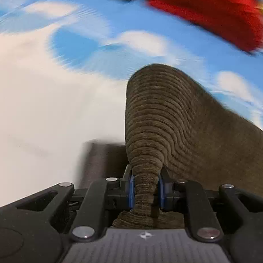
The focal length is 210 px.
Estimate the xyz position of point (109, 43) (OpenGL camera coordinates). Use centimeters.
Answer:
(-5.3, 20.2, -46.2)

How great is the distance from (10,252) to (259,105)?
0.651m

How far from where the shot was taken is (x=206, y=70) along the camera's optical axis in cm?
54.0

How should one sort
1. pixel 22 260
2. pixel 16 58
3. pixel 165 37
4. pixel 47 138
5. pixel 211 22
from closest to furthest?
pixel 22 260
pixel 47 138
pixel 16 58
pixel 165 37
pixel 211 22

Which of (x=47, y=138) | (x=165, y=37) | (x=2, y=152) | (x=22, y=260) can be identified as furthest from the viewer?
(x=165, y=37)

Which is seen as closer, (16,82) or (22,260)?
(22,260)

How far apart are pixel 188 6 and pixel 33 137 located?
2.442ft

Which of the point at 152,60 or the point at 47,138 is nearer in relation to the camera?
the point at 47,138

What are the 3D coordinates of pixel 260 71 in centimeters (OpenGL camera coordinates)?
(51.4, 23.9, -72.1)

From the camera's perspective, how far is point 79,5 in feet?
1.796

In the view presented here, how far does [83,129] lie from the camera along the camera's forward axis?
29.8 cm

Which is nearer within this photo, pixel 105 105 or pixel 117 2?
pixel 105 105

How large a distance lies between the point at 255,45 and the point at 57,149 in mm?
882

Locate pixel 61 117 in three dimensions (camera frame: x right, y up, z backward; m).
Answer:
(-0.102, 0.019, -0.296)

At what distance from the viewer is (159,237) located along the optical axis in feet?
0.199

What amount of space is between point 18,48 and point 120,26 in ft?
0.961

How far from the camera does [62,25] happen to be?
448mm

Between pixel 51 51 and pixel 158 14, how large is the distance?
1.625 ft

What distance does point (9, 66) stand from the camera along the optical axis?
317mm

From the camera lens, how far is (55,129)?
281 millimetres

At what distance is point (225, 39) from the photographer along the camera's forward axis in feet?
2.561

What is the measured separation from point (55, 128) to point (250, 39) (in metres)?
0.841

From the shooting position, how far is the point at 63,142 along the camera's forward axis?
274 millimetres
